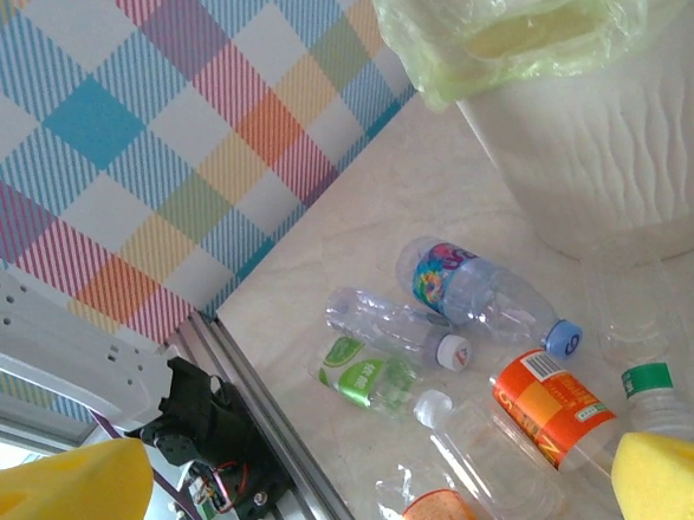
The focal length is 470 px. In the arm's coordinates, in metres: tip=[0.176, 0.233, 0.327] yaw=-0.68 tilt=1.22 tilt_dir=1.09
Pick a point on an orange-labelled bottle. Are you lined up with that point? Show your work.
Orange-labelled bottle: at (556, 408)
Going straight down, the gripper lands: below the picture
Error right in the picture ≈ 0.006 m
Error up in the picture ≈ 0.117 m
Picture right, in the arm's axes = (cos(yaw), sin(yaw)) = (cos(-0.68), sin(-0.68)) = (0.778, -0.629)
Picture up, in the arm's axes = (-sin(yaw), cos(yaw)) = (0.629, 0.778)
Move = error right × picture right + error up × picture up = 0.006 × (0.778, -0.629) + 0.117 × (0.629, 0.778) = (0.078, 0.087) m
New position = tip + move = (0.176, 0.233) + (0.078, 0.087) = (0.254, 0.320) m
Length of the move = √(0.078² + 0.087²) = 0.117 m
Lined up (within 0.02 m)? 0.117 ≥ 0.02, so no
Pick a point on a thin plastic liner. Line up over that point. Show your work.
Thin plastic liner: at (508, 36)
Going straight down, the gripper lands: below the picture
Error right in the picture ≈ 0.060 m
Error up in the picture ≈ 0.241 m
Picture right, in the arm's axes = (cos(yaw), sin(yaw)) = (cos(-0.68), sin(-0.68)) = (0.778, -0.629)
Picture up, in the arm's axes = (-sin(yaw), cos(yaw)) = (0.629, 0.778)
Move = error right × picture right + error up × picture up = 0.060 × (0.778, -0.629) + 0.241 × (0.629, 0.778) = (0.198, 0.150) m
New position = tip + move = (0.176, 0.233) + (0.198, 0.150) = (0.374, 0.383) m
Length of the move = √(0.198² + 0.150²) = 0.248 m
Lined up before moving (within 0.02 m)? 0.248 ≥ 0.02, so no
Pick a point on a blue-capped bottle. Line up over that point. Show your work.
Blue-capped bottle: at (473, 290)
Going straight down, the gripper lands: below the picture
Error right in the picture ≈ -0.037 m
Error up in the picture ≈ 0.245 m
Picture right, in the arm's axes = (cos(yaw), sin(yaw)) = (cos(-0.68), sin(-0.68)) = (0.778, -0.629)
Picture up, in the arm's axes = (-sin(yaw), cos(yaw)) = (0.629, 0.778)
Move = error right × picture right + error up × picture up = -0.037 × (0.778, -0.629) + 0.245 × (0.629, 0.778) = (0.125, 0.214) m
New position = tip + move = (0.176, 0.233) + (0.125, 0.214) = (0.301, 0.447) m
Length of the move = √(0.125² + 0.214²) = 0.248 m
Lined up before moving (within 0.02 m)? 0.248 ≥ 0.02, so no
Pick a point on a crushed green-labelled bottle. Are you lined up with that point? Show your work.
Crushed green-labelled bottle: at (368, 376)
Going straight down, the gripper lands: below the picture
Error right in the picture ≈ -0.155 m
Error up in the picture ≈ 0.191 m
Picture right, in the arm's axes = (cos(yaw), sin(yaw)) = (cos(-0.68), sin(-0.68)) = (0.778, -0.629)
Picture up, in the arm's axes = (-sin(yaw), cos(yaw)) = (0.629, 0.778)
Move = error right × picture right + error up × picture up = -0.155 × (0.778, -0.629) + 0.191 × (0.629, 0.778) = (0.000, 0.246) m
New position = tip + move = (0.176, 0.233) + (0.000, 0.246) = (0.176, 0.479) m
Length of the move = √(0.000² + 0.246²) = 0.246 m
Lined up (within 0.02 m)? 0.246 ≥ 0.02, so no
